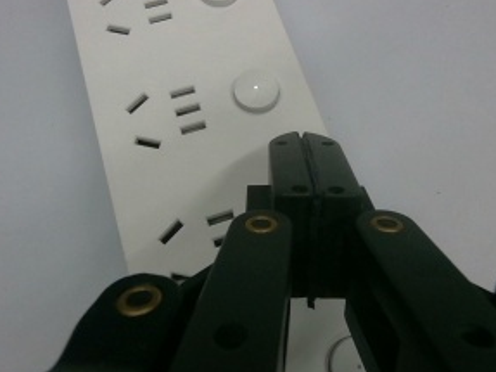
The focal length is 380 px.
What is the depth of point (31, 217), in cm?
13.4
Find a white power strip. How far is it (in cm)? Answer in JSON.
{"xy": [197, 87], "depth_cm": 11.9}
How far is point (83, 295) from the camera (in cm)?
12.7
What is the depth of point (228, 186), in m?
0.111
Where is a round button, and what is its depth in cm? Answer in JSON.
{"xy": [254, 85], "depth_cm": 11.9}
